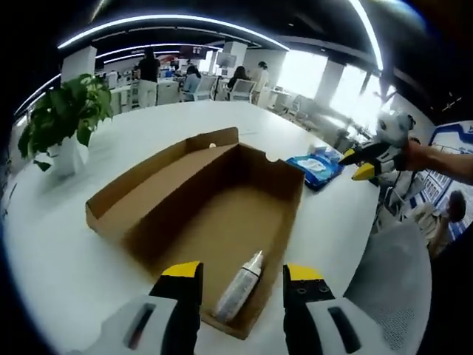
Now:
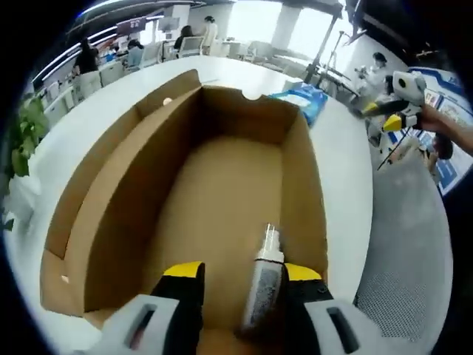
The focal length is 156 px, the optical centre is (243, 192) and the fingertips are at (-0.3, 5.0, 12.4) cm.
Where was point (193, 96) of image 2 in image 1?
[231, 149]
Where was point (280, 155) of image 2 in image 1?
[284, 207]
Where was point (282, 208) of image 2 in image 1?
[272, 244]
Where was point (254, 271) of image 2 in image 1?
[237, 275]
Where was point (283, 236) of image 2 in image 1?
[266, 261]
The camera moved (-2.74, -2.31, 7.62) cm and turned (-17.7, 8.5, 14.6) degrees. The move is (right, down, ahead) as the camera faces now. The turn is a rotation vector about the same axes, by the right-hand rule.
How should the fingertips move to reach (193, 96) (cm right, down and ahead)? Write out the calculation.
Same point in image 1: (231, 149)
Lens distortion: too large to triangulate
Depth by eye ≈ 17.5 cm
Right of the camera ≈ -6.8 cm
Down from the camera ≈ -13.0 cm
Offset = (right, down, depth) - fingertips = (-6.8, -13.0, 17.5) - (-0.3, 5.0, 12.4) = (-6.5, -18.0, 5.1) cm
Is that point where the fingertips would close? no
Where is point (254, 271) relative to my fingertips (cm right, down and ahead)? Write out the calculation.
Same point in image 1: (237, 275)
Lens distortion: small
With the camera's turn undone = (237, 275) rotated by (17.7, -8.5, -14.6) degrees = (229, 223)
Shift in y = 223 - 271 = -48 px
Pixels from centre = 223 - 192 = 31 px
Depth = (focal length × move down - pixels from centre × move ahead) / shift = (156 × (-2.31) - 31 × 7.62) / (-48) = (-360.36 - 236.22) / (-48) = -596.58 / (-48) = 12.4 cm
Right of the camera ≈ 1.0 cm
Down from the camera ≈ 7.0 cm
Offset = (right, down, depth) - fingertips = (1.0, 7.0, 12.4) - (-0.3, 5.0, 12.4) = (1.3, 2.0, 0.0) cm
Is that point where the fingertips would close? no
